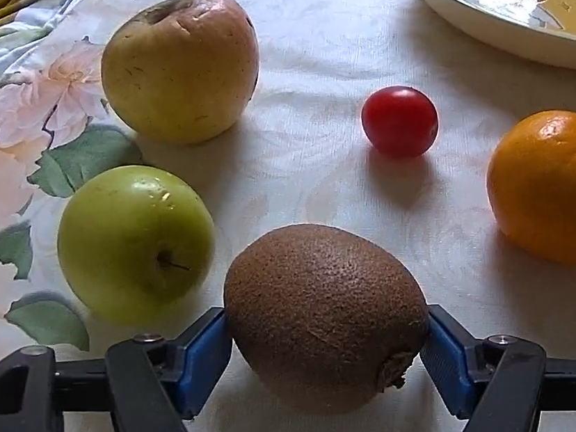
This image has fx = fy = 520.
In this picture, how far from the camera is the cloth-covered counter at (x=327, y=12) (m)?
about 0.300 m
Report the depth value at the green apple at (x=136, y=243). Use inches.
about 5.8 in
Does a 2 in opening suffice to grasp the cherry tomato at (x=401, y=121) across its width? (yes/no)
yes
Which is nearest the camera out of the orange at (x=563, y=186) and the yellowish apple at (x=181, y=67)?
the orange
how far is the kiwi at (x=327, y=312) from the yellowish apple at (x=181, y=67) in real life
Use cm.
about 11.9 cm
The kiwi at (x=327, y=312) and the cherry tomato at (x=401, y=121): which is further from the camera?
the cherry tomato
